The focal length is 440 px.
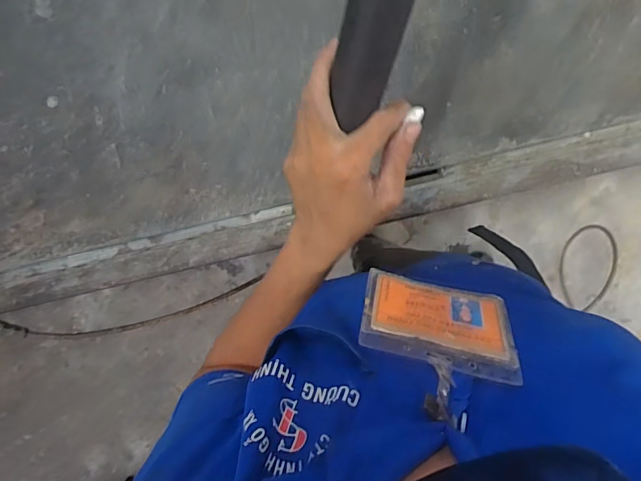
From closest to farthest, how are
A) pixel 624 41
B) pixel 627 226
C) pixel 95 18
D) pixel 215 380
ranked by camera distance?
1. pixel 215 380
2. pixel 624 41
3. pixel 95 18
4. pixel 627 226

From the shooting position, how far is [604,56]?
624 mm

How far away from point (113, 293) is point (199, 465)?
4.860ft

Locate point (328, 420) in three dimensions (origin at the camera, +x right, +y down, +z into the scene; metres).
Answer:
(0.005, 0.109, 0.270)

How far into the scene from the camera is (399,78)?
2.100 ft

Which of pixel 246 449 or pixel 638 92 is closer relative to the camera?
pixel 246 449

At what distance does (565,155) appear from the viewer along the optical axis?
0.647 m

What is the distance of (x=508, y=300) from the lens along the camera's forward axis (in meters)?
0.335

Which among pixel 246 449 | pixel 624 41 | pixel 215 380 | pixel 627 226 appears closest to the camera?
pixel 246 449

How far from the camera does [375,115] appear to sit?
12.16 inches

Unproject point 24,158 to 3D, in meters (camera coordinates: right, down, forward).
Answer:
(-0.527, -0.145, 0.792)

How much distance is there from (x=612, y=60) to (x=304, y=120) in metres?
0.547

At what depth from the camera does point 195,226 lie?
72.7 cm

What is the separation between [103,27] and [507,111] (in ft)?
2.096

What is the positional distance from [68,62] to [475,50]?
0.645 meters

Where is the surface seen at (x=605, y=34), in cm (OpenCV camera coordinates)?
(39.8, -28.7, 62.0)

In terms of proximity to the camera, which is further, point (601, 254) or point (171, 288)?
point (171, 288)

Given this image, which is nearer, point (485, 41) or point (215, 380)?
point (215, 380)

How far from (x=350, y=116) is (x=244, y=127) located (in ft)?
1.402

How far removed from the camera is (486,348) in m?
0.288

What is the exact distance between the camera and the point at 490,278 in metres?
0.408

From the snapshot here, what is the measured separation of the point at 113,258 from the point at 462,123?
0.612 metres

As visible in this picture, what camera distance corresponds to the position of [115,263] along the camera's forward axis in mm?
764
